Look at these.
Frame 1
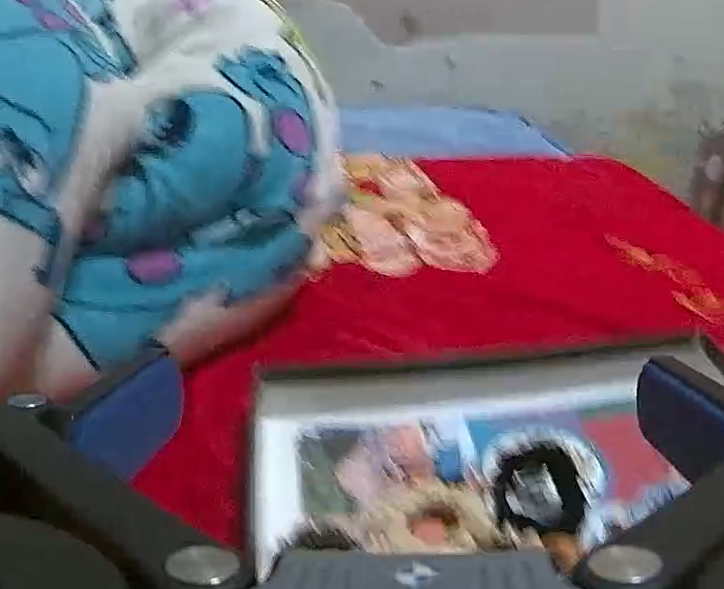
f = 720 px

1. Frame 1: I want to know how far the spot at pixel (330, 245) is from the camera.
699 mm.
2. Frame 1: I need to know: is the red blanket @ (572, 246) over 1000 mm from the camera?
No.
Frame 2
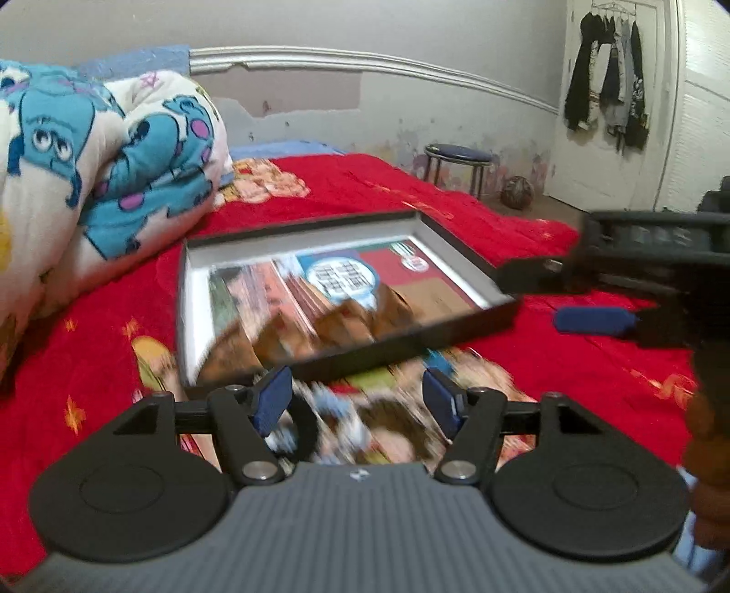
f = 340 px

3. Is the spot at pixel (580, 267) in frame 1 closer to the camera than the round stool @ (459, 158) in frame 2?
Yes.
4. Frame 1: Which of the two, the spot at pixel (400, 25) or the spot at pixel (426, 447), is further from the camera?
The spot at pixel (400, 25).
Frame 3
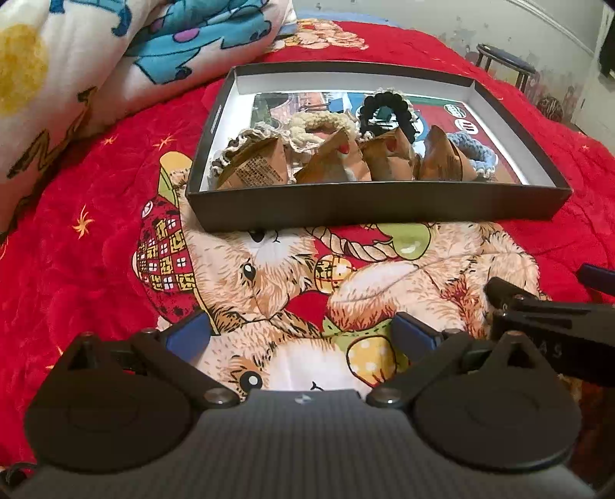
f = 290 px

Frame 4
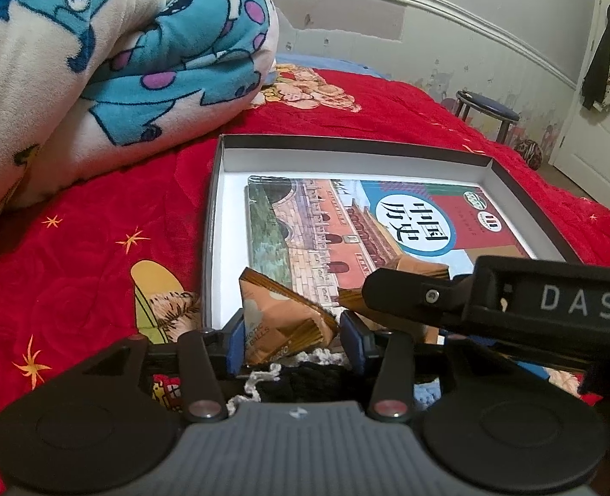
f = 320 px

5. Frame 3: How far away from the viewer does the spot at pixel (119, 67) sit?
253 mm.
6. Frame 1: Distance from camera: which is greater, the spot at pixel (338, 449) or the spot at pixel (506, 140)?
The spot at pixel (506, 140).
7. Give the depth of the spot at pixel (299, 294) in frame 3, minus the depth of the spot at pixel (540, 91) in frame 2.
-1836 mm.
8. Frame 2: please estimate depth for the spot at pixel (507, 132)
1992 mm.
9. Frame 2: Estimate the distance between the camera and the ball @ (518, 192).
2101 mm.
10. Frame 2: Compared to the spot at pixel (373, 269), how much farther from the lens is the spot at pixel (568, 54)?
1535 mm.
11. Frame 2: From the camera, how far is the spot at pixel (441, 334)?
284 mm.
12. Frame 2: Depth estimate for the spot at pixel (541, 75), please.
1921 mm.
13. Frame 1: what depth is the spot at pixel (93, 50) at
458 mm.
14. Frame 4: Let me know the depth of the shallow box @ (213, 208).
210 mm.
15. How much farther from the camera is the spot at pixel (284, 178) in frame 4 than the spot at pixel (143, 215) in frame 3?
89 mm.
